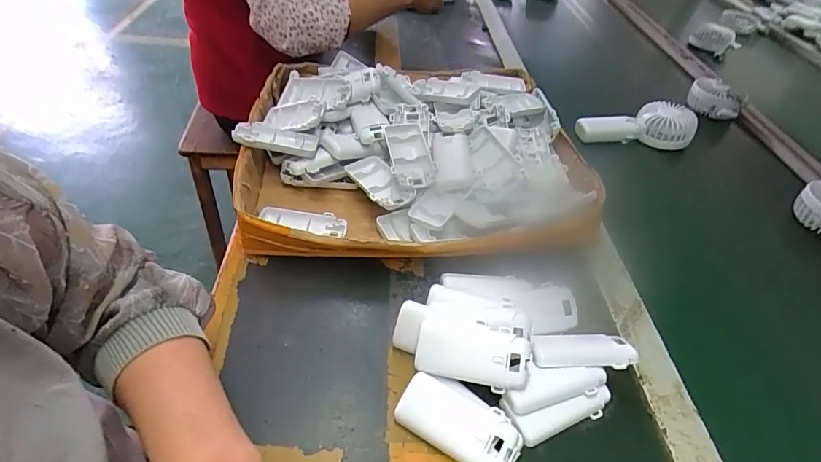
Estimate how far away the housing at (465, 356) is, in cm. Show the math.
Endpoints: (415, 348), (528, 374)
True size ≈ 9.8 cm
Size in the image = √((528 − 415)² + (374 − 348)²) = 116 px
Focal length ≈ 460 px
Depth = focal length × true size / size in the image = 460 × 9.8 / 116 = 38.9 cm
